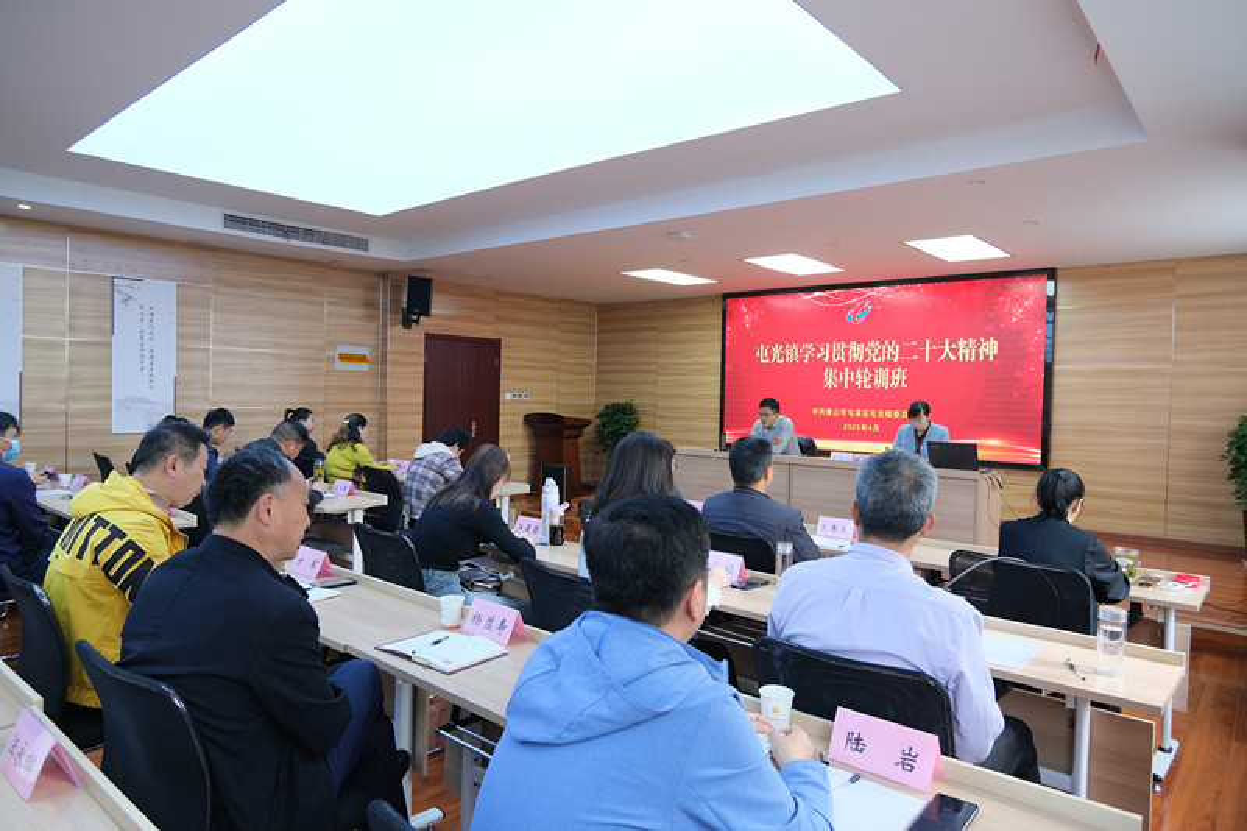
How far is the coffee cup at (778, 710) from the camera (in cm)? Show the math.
Edges: (777, 684), (777, 730)
True size ≈ 10.0 cm
Size in the image = 730 − 684 = 46 px
Focal length ≈ 800 px
Depth = focal length × true size / size in the image = 800 × 10.0 / 46 = 173.9 cm
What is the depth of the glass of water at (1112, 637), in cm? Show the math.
Edges: (1112, 606), (1109, 676)
True size ≈ 19.0 cm
Size in the image = √((1112 − 1109)² + (676 − 606)²) = 70 px
Depth = focal length × true size / size in the image = 800 × 19.0 / 70 = 217.1 cm
